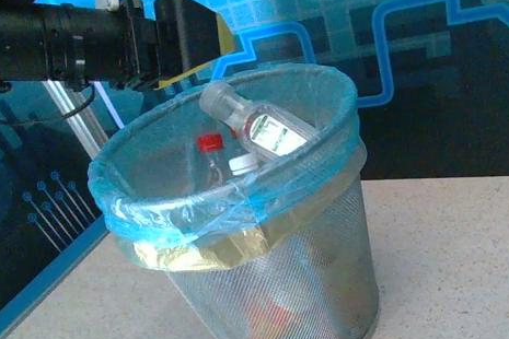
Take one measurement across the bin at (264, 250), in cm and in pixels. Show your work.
Actual size ≈ 23.1 cm
Edges: (123, 251), (365, 212)
Size in the image = √((365 - 123)² + (251 - 212)²) = 245 px
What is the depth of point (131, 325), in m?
0.646
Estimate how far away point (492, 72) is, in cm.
59.4
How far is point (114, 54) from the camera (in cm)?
33.9
